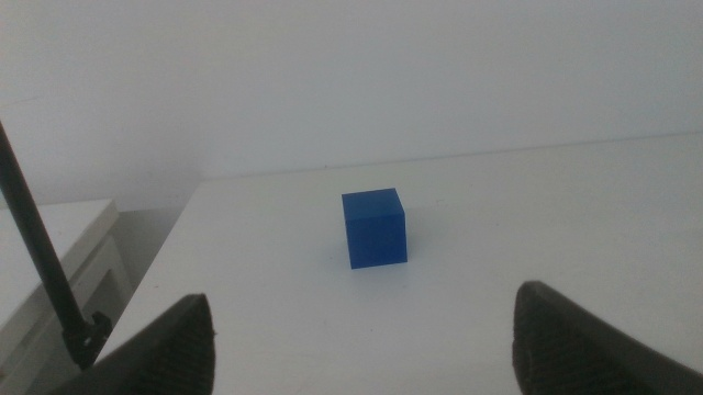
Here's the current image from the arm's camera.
(1) The blue cube within 0.23 m of the fingers' ends?
Solution: No.
